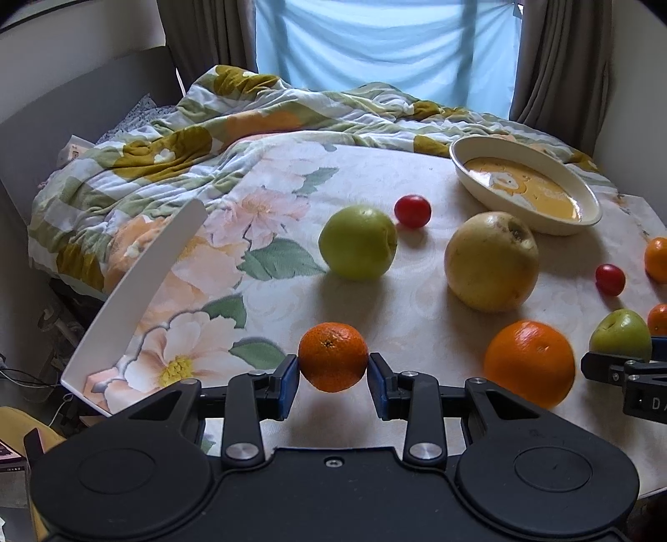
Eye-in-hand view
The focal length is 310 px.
- How wide is the small mandarin at (333, 356), for grasping purposes? Report lengths in mm. Number only.
= 30
- Estimate the distance that separates the crumpled floral quilt at (166, 159) and the big orange at (529, 363). Report lengths in mm. Number only.
= 950
- I want to know how far the crumpled floral quilt at (166, 159) is from the camera. Report lengths in mm. Number only.
= 750
